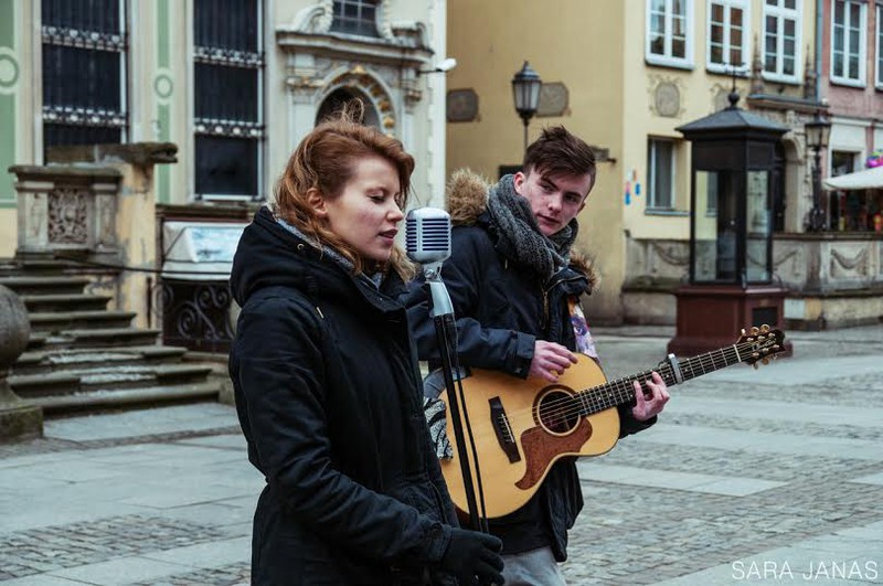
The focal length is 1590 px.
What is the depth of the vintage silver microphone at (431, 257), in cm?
311.5
